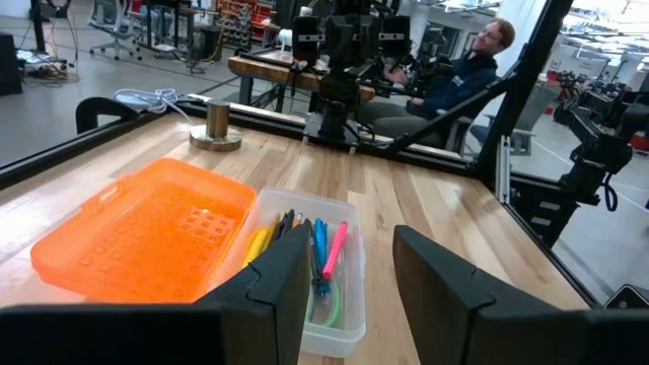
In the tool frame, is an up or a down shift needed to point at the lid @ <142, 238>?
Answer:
down
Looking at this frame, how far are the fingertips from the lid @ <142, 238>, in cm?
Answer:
31.2 centimetres
